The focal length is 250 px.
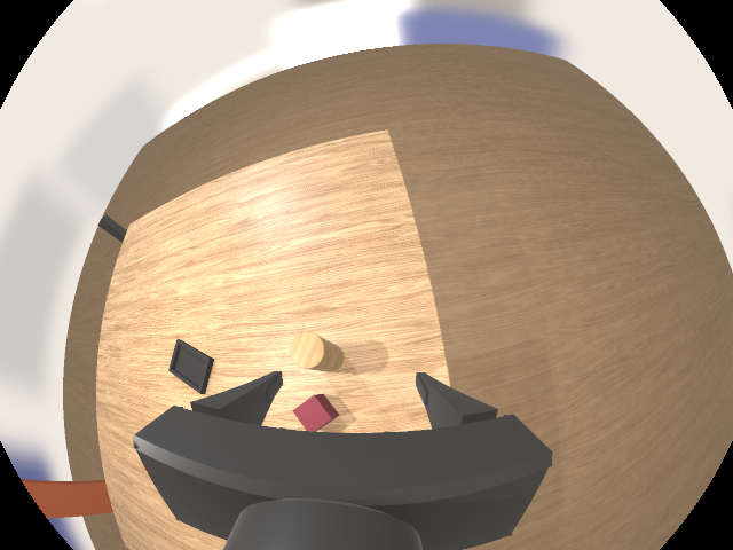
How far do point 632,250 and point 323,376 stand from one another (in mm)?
2043

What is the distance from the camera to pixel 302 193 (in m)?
0.480

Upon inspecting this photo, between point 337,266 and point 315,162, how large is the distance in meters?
0.276

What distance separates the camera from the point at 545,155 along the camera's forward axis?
1428 mm

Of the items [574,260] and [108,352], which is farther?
[574,260]

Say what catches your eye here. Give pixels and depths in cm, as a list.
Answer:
- cylinder (315,353): 25.8 cm
- cube (315,413): 27.6 cm
- tray (191,366): 36.2 cm

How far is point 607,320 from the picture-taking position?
2.996ft

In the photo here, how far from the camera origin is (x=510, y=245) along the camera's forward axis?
119.4 cm

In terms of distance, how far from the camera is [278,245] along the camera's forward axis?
435 millimetres

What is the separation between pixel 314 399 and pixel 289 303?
0.531ft

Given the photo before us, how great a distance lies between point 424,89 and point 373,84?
1.881 ft

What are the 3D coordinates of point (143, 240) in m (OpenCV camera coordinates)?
(-0.690, -0.108, 0.552)

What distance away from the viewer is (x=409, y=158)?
1.560 metres

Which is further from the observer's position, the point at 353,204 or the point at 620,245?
the point at 620,245

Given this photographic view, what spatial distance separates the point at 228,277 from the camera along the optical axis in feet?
1.401

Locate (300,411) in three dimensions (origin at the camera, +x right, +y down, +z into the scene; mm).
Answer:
(-84, 174, 278)

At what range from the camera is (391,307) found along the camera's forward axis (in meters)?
0.356

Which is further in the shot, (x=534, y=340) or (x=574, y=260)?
(x=574, y=260)
